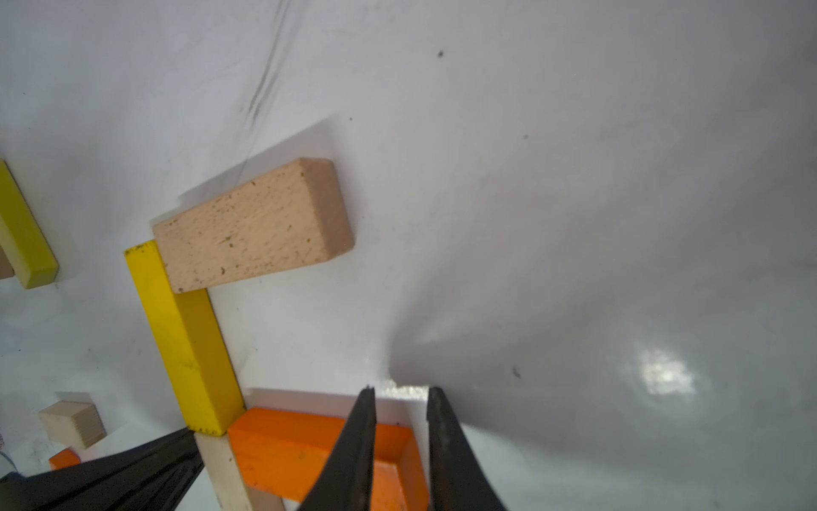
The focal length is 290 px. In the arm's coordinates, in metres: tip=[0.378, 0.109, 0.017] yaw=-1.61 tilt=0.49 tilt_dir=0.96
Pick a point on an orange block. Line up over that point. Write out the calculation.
Orange block: at (282, 442)
Going straight down, the gripper lands at: (408, 394)
Error right in the image ≈ -0.048 m
Error up in the image ≈ -0.026 m
Image right, in the arm's axes = (cos(yaw), sin(yaw)) = (cos(-1.61), sin(-1.61)) = (-0.039, -0.999)
Image up, in the arm's axes = (-sin(yaw), cos(yaw)) = (0.999, -0.039)
Move = error right · image right + error up · image up = -0.048 · (-0.039, -0.999) + (-0.026) · (0.999, -0.039) = (-0.024, 0.049) m
Target = tip + move = (0.378, 0.109) + (-0.024, 0.049) = (0.354, 0.158) m
Distance to move = √((-0.024)² + 0.049²) = 0.055 m
Already lined up (within 0.02 m)? 0.055 ≥ 0.02, so no
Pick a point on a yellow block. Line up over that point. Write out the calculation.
Yellow block: at (180, 314)
Going straight down, the gripper lands at: (408, 394)
Error right in the image ≈ -0.101 m
Error up in the image ≈ 0.016 m
Image right, in the arm's axes = (cos(yaw), sin(yaw)) = (cos(-1.61), sin(-1.61)) = (-0.039, -0.999)
Image up, in the arm's axes = (-sin(yaw), cos(yaw)) = (0.999, -0.039)
Move = error right · image right + error up · image up = -0.101 · (-0.039, -0.999) + 0.016 · (0.999, -0.039) = (0.020, 0.100) m
Target = tip + move = (0.378, 0.109) + (0.020, 0.100) = (0.398, 0.209) m
Distance to move = √(0.020² + 0.100²) = 0.102 m
Already lined up (within 0.02 m)? 0.102 ≥ 0.02, so no
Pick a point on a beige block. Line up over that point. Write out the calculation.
Beige block: at (276, 226)
Going straight down, the gripper lands at: (408, 394)
Error right in the image ≈ -0.037 m
Error up in the image ≈ 0.057 m
Image right, in the arm's axes = (cos(yaw), sin(yaw)) = (cos(-1.61), sin(-1.61)) = (-0.039, -0.999)
Image up, in the arm's axes = (-sin(yaw), cos(yaw)) = (0.999, -0.039)
Move = error right · image right + error up · image up = -0.037 · (-0.039, -0.999) + 0.057 · (0.999, -0.039) = (0.058, 0.035) m
Target = tip + move = (0.378, 0.109) + (0.058, 0.035) = (0.436, 0.144) m
Distance to move = √(0.058² + 0.035²) = 0.068 m
Already lined up (within 0.02 m)? 0.068 ≥ 0.02, so no
